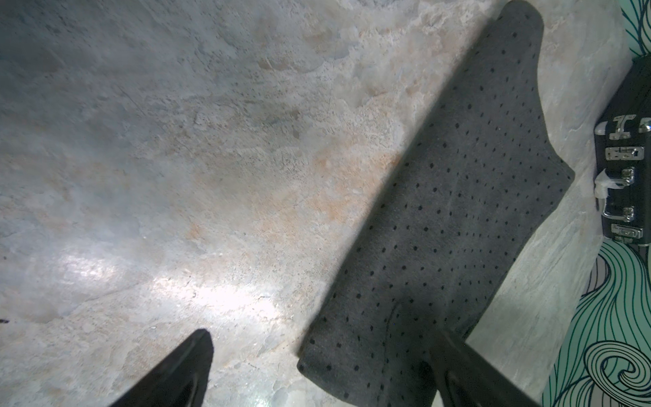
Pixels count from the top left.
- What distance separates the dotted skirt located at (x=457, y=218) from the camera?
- 24.3 centimetres
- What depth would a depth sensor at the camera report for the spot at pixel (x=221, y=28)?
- 13.8 centimetres
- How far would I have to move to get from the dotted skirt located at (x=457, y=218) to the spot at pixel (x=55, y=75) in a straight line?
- 31.3 centimetres
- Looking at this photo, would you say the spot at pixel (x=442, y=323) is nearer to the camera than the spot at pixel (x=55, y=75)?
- No
